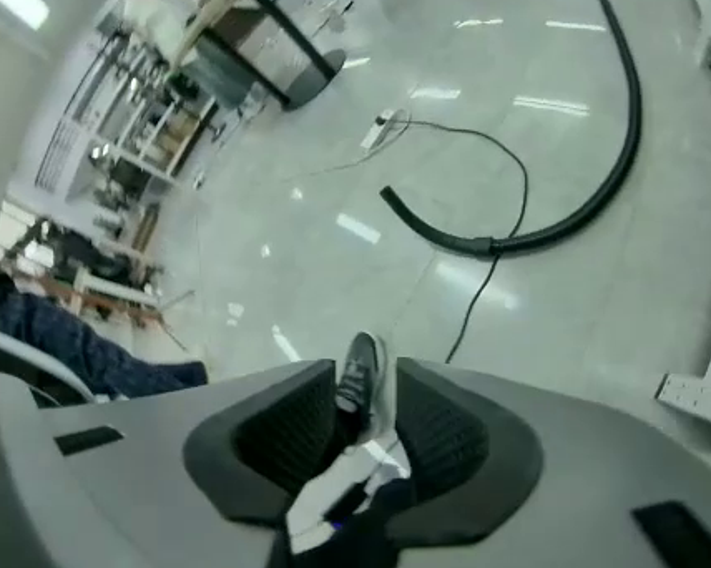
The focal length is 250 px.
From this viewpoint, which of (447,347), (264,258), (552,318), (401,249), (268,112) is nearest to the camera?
(552,318)

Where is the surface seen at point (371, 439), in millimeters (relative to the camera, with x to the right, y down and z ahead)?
(37, 398, 612)

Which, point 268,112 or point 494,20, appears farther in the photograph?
point 268,112

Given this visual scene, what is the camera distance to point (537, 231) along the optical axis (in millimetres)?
448

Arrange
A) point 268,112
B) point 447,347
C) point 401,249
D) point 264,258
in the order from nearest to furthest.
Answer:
point 447,347
point 401,249
point 264,258
point 268,112

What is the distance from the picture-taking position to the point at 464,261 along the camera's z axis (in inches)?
22.24

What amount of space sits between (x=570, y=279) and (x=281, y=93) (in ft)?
6.104

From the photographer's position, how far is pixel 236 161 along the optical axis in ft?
5.549

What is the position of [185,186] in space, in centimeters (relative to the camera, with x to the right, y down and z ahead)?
(-213.3, -112.6, 263.7)

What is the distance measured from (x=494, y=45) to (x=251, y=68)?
4.573ft

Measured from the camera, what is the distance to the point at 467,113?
24.63 inches

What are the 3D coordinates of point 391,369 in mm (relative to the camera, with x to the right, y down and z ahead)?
(88, 216, 627)

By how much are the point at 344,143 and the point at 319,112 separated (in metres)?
0.417

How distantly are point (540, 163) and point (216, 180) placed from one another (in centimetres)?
224.1

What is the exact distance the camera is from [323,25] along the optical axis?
5.588 feet

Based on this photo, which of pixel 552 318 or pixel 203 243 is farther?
pixel 203 243

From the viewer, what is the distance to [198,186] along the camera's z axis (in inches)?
86.50

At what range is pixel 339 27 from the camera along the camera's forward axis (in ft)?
4.736

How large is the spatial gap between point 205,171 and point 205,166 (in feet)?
0.381

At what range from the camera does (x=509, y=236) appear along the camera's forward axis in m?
0.508

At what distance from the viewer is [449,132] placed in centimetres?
65.3

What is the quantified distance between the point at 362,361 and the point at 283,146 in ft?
4.092

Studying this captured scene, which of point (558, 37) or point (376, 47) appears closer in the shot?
point (558, 37)
